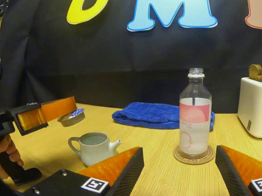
**Question:** What's the camera's distance to the open teapot at pixel [93, 146]?
**Answer:** 8.9 inches

**Question:** what depth is the bottle at pixel [195, 117] at
**Answer:** 8.2 inches

**Question:** Depth-wise, point [214, 126] or point [101, 158]: which comes first?
**Answer:** point [101, 158]

**Question:** What's the range from the camera to point [208, 187]?
**Answer:** 6.2 inches

**Question:** Could you estimate how far point [143, 89] is from the camera?
**Answer:** 21.7 inches

**Question:** Please report the distance between the lens and point [231, 146].
**Answer:** 9.6 inches

**Question:** Point [140, 131] nearer to the lens than point [193, 189]?
**Answer:** no

**Question:** Give the 3D distance separating the bottle at pixel [195, 117] and point [193, 189].
**Answer:** 5.2 inches

